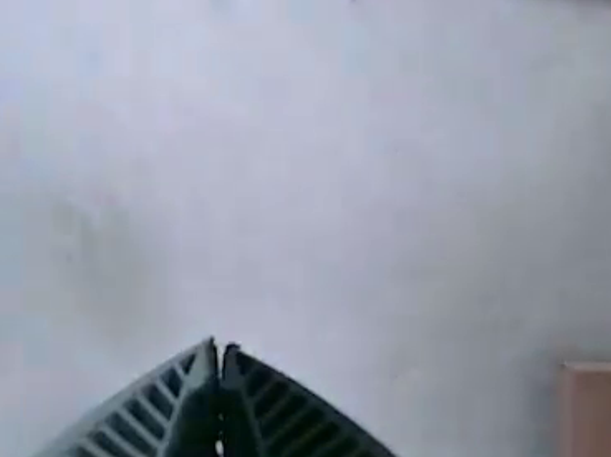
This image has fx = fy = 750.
Q1. From the camera's point of view, is the point at 293,436 or the point at 514,409 farther away?
A1. point at 514,409

Q2. Am I right that the point at 48,272 is closer to the camera than the point at 227,442, or not? Yes or no?
A2. No

Q3. Tell me the distance between the camera and the point at 287,229. Use mm.
A3. 155

Q4. At what distance from the camera does the point at 553,378 appear, in mm?
A4. 160

Q5. how far away is the point at 287,434 from the camera in this shot
Use mm.
A5. 106

Q6. For the log: distance between the point at 293,436 and the point at 287,434, in mm?
A6. 1

Q7. How long would a straight line from the point at 553,378 to the point at 514,409 be, in mm?
A7. 11

